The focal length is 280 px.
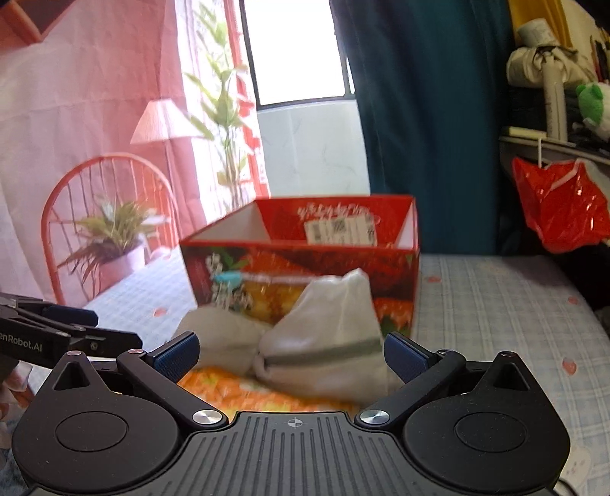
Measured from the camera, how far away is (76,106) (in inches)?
16.85

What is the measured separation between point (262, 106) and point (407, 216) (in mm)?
1956

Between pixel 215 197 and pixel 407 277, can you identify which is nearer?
pixel 407 277

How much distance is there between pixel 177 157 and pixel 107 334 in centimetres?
72.7

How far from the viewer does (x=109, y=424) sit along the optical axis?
4.6cm

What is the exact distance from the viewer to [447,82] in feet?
1.224

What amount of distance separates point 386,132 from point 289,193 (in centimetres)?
168.2

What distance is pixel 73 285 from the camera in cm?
50.5

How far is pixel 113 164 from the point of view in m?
0.562

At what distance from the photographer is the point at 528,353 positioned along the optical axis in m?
0.245

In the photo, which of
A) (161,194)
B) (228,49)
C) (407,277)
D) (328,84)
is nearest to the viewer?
(407,277)

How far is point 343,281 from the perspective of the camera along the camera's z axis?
0.775ft

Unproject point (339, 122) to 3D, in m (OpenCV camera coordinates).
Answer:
(0.349, -1.055, 1.875)

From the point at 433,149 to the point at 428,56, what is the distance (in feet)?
0.610

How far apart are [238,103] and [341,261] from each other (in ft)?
3.074

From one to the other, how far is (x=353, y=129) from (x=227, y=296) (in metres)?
1.964

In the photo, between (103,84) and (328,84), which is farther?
(328,84)

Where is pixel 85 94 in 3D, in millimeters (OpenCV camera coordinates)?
(-476, -402, 437)

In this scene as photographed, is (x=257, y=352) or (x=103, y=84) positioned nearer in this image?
(x=257, y=352)

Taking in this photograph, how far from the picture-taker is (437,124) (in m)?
0.432

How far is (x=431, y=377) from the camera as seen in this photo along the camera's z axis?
0.231 ft

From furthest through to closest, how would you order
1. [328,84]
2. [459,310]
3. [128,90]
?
1. [328,84]
2. [128,90]
3. [459,310]

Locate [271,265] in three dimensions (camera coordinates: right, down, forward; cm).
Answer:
(-2.3, -0.2, 32.7)
